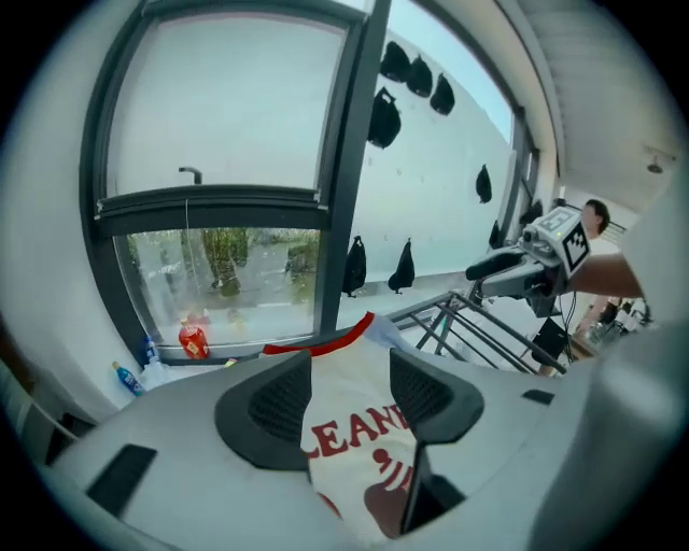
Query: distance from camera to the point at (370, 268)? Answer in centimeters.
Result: 80.1 cm
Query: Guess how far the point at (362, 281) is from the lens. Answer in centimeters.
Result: 76.5 cm
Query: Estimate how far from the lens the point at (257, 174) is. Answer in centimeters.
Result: 41.2 cm
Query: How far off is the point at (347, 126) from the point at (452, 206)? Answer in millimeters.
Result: 782 mm
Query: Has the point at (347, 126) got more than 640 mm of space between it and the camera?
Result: No
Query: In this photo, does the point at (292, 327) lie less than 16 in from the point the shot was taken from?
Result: No
